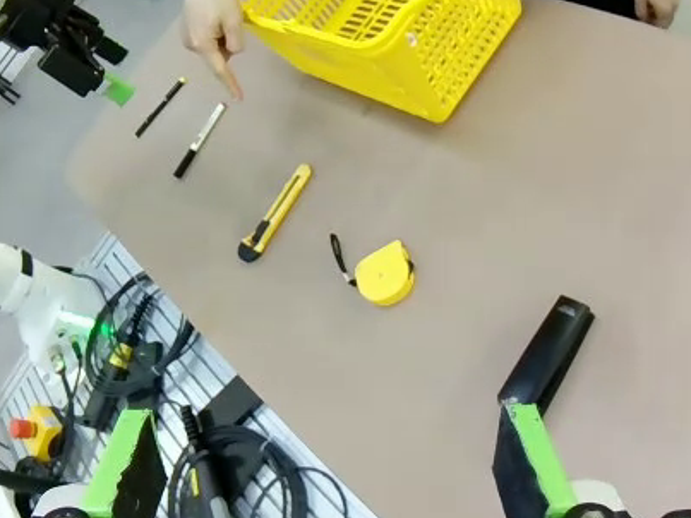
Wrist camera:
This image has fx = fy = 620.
The z-distance from the camera to the point at <347, 62> is 0.655 m.
The camera depth at the point at <667, 355> is 0.491 m.
The point at <186, 107> lies at a distance from the point at <347, 62> of about 0.438 m.
Between the point at <453, 138> and the point at <186, 107>, the lens is nearest to the point at <453, 138>.
